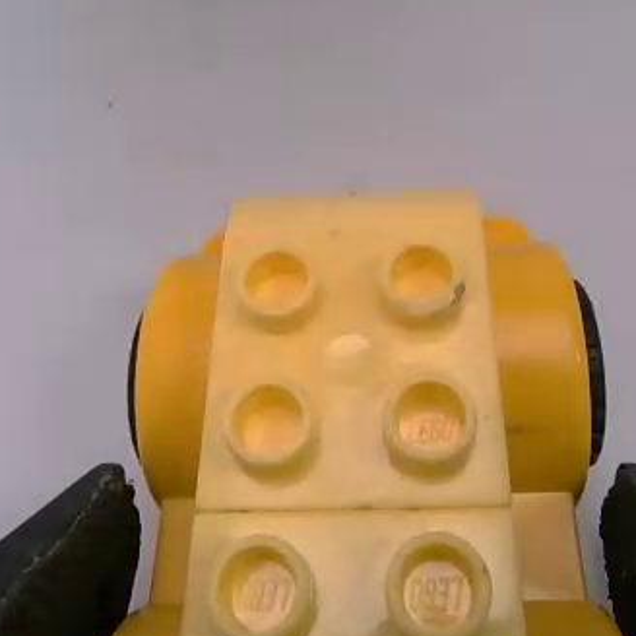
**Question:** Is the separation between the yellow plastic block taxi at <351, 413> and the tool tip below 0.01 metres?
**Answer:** Nope.

